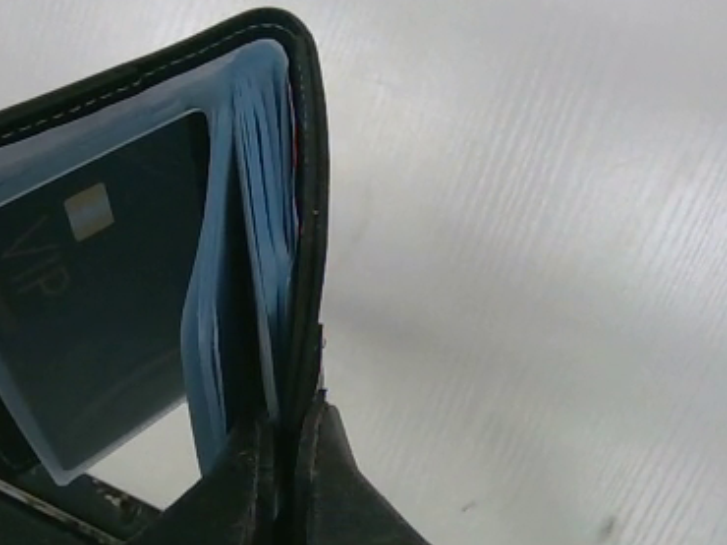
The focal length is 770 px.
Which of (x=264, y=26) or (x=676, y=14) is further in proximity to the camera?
(x=676, y=14)

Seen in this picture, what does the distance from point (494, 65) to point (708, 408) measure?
0.17 metres

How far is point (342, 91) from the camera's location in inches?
13.95

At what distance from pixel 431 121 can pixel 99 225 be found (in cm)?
22.5

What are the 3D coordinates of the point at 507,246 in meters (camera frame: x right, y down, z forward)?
(0.063, -0.011, 0.346)

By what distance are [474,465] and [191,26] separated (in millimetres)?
242

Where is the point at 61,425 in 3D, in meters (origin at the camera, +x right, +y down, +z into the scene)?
(-0.070, 0.035, 0.174)

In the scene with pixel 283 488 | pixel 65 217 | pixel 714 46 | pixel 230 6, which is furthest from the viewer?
pixel 230 6

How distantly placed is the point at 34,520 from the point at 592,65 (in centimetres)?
35.1

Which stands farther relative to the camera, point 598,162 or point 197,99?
point 598,162

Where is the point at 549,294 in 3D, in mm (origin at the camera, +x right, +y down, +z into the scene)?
(81, 10, 344)

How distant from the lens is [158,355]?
0.18 metres

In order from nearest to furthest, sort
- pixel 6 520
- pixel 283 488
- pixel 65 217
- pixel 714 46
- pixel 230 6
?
pixel 283 488, pixel 65 217, pixel 714 46, pixel 230 6, pixel 6 520

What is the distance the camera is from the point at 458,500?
0.35 m

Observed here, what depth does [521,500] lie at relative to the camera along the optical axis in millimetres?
350

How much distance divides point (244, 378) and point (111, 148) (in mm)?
48

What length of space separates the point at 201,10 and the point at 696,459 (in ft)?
0.99

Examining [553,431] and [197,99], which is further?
[553,431]

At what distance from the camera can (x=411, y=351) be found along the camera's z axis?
1.163ft

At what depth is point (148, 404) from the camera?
187mm

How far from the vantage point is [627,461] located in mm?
342

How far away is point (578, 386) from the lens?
34.4 centimetres

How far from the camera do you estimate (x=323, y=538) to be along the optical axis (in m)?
0.08
